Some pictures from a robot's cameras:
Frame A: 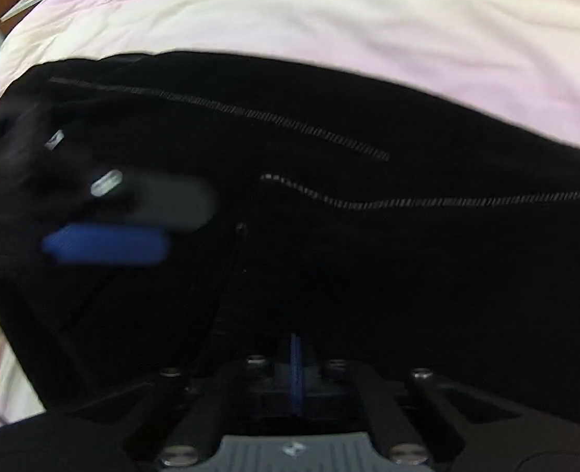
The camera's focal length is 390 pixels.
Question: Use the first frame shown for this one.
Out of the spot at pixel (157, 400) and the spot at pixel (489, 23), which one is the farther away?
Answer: spot at pixel (489, 23)

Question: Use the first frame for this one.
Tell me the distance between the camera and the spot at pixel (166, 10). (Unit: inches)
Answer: 15.9

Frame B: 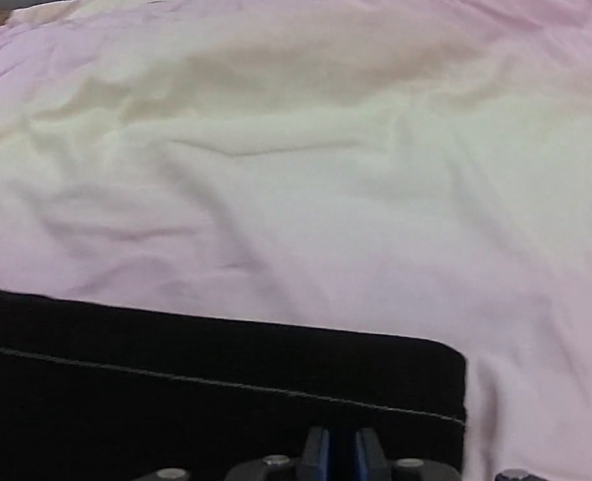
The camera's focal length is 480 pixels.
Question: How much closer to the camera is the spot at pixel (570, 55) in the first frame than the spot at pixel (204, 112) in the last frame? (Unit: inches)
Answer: 5.1

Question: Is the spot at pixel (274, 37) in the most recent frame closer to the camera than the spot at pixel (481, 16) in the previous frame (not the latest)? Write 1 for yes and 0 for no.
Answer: 0

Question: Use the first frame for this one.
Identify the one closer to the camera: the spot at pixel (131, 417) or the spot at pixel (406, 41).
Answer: spot at pixel (131, 417)

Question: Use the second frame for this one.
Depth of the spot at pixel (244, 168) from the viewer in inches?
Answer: 12.7

